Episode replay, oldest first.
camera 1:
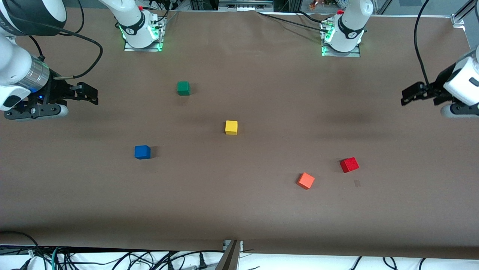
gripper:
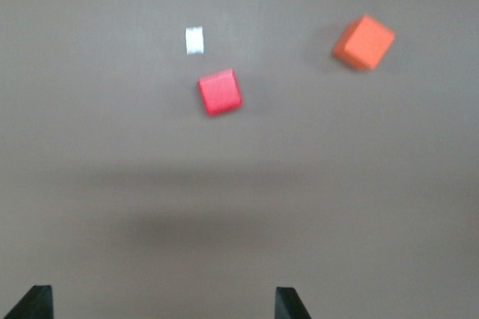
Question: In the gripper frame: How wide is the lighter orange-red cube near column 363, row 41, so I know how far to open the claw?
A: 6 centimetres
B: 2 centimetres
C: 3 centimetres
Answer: A

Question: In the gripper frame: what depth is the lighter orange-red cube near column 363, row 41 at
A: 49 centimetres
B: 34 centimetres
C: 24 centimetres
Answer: A

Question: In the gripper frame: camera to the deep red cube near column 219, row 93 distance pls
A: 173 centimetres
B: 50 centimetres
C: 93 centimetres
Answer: B

